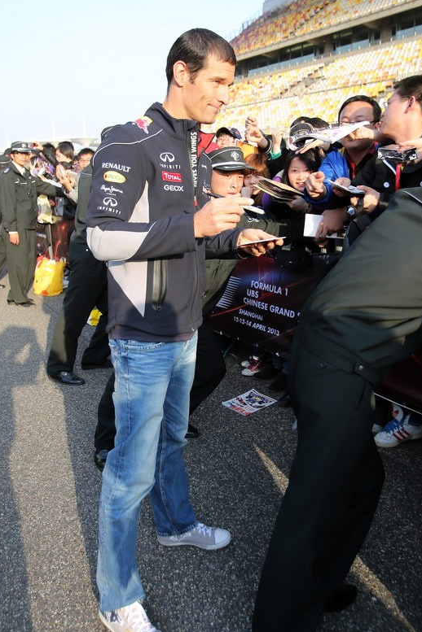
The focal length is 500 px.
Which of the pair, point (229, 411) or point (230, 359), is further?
point (230, 359)

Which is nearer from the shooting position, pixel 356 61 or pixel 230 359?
pixel 230 359

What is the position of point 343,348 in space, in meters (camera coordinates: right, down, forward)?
(0.43, 0.10, 1.64)

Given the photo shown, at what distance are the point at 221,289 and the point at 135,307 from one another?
210 cm

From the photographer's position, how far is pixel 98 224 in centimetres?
163

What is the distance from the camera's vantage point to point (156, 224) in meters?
1.62

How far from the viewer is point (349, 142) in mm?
3752

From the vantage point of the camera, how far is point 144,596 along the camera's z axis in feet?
6.75

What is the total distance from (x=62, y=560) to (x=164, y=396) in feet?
3.54

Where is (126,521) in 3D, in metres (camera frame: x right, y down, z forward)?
(-0.31, 0.75, 1.87)

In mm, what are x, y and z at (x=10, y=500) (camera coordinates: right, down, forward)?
(-1114, 1026, 2849)

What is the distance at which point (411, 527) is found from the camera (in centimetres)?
256

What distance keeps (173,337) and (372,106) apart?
351 centimetres

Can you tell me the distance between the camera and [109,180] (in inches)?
64.0

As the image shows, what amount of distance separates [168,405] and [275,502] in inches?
40.8

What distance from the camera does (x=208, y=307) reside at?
375 cm

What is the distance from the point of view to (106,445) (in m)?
3.12

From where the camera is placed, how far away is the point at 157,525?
2.43m

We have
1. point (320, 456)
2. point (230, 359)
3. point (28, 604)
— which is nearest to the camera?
point (320, 456)

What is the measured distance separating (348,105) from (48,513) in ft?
12.9

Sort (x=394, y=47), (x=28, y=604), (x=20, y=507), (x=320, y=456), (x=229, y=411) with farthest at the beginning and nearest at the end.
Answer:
(x=394, y=47)
(x=229, y=411)
(x=20, y=507)
(x=28, y=604)
(x=320, y=456)

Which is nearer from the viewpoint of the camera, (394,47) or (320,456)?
(320,456)

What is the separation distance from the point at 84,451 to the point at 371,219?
235 centimetres
